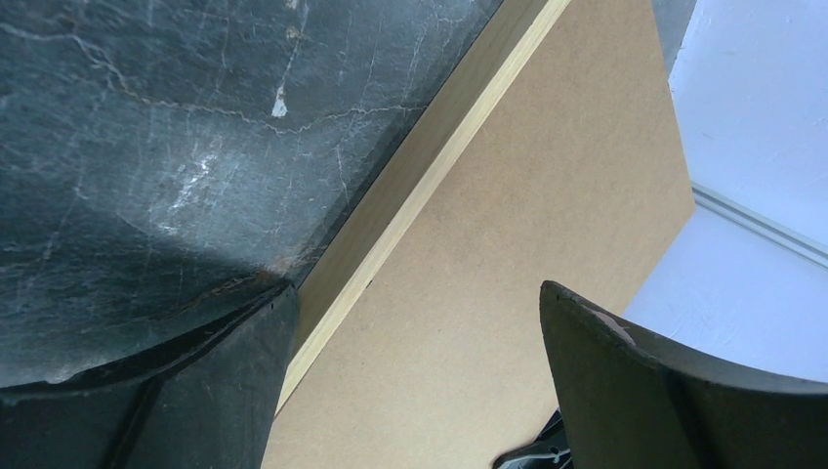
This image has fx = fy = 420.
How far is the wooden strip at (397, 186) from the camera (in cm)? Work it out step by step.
Actual size ≈ 2.0 cm
Opposite edges: (380, 175), (423, 205)
Size in pixels = √((423 - 380)² + (205 - 175)²) = 52 px
Distance = focal length · actual size / size in pixels = 420 · 2.0 / 52 = 16.2 cm
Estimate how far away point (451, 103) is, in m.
0.152
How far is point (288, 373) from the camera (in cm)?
15.5
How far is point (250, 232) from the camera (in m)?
0.120
